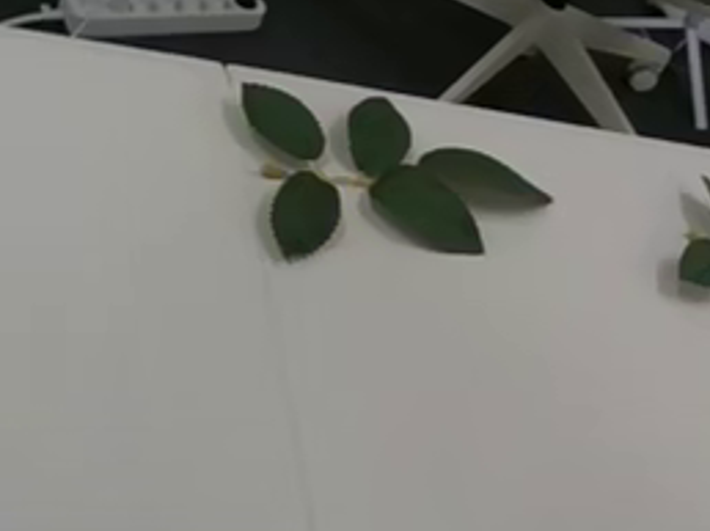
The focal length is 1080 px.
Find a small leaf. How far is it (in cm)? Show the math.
Position in the image: (422, 204)
Endpoints: (387, 177), (478, 252)
Size in pixels = sqrt((478 - 387)^2 + (252 - 177)^2) = 118 px
Real size: about 5.3 cm
Distance from the camera = focal length * real size / size in pixels = 1080 * 5.3 / 118 = 48.5 cm
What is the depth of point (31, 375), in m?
0.351
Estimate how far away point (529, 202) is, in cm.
53.0
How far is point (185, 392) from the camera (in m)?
0.373
